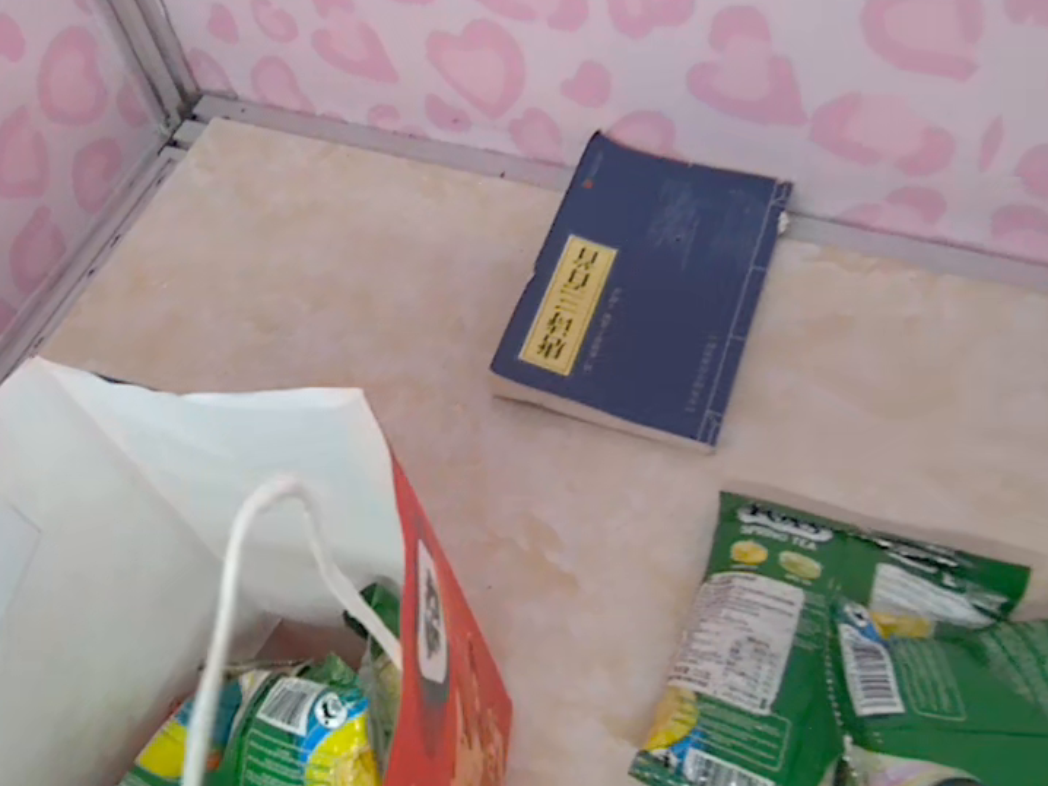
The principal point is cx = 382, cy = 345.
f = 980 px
What are the coordinates, in centimeters, of the dark-blue booklet in a camera-centered frame with axes x right, y down, z forward?
(15.4, -3.9, 57.7)
